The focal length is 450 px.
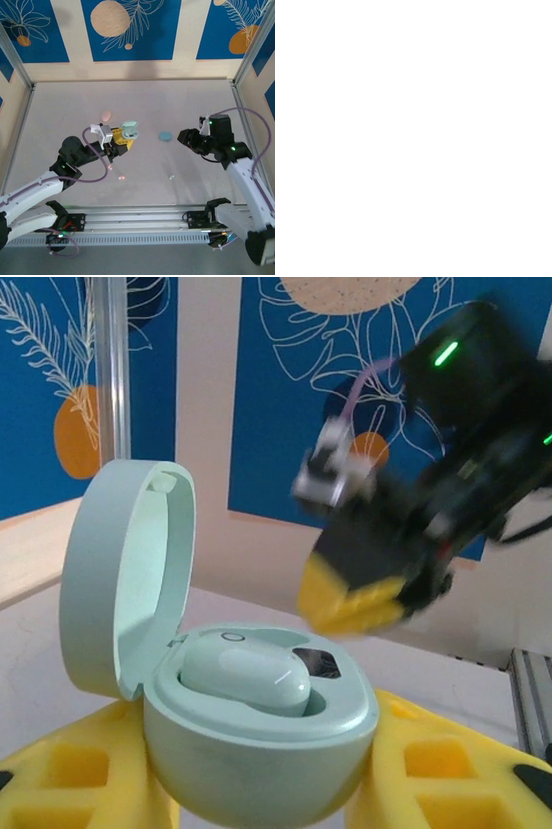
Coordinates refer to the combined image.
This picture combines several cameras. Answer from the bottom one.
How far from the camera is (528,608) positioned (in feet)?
2.223

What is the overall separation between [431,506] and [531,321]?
46.1 centimetres

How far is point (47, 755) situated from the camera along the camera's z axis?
69 mm

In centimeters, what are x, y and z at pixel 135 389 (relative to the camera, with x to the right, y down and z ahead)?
(-25.3, -29.4, 79.7)

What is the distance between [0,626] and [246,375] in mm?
528

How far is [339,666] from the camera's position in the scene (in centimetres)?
9.1

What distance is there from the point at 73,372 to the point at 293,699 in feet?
2.620

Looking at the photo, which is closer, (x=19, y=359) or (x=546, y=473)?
(x=546, y=473)

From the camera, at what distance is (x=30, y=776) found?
63mm

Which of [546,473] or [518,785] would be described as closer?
[518,785]

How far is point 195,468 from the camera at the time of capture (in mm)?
805

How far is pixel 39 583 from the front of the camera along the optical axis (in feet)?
2.457

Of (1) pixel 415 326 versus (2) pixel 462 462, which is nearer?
(2) pixel 462 462

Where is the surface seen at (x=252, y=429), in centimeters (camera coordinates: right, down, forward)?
(-3.9, -20.4, 74.4)

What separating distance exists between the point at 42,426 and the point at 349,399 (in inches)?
18.77

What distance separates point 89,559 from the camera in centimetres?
7.9

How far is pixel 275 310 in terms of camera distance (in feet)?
2.214
